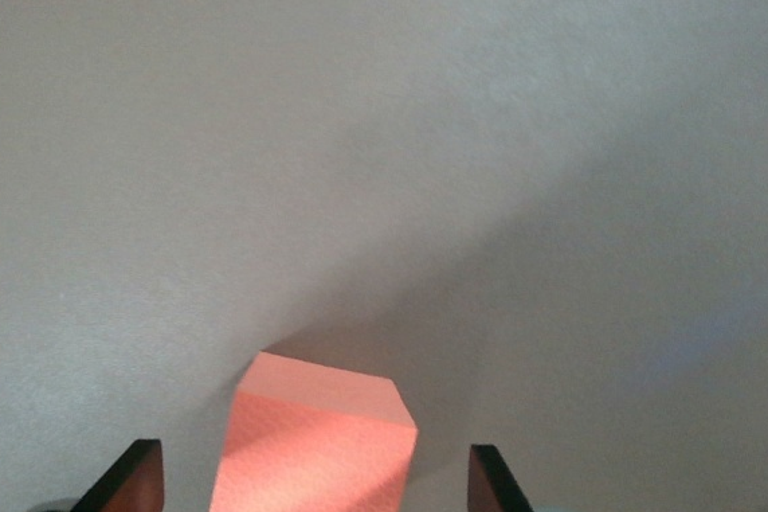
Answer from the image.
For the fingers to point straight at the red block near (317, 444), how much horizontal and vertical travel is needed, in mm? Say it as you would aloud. Right: zero millimetres, up: eight millimetres.
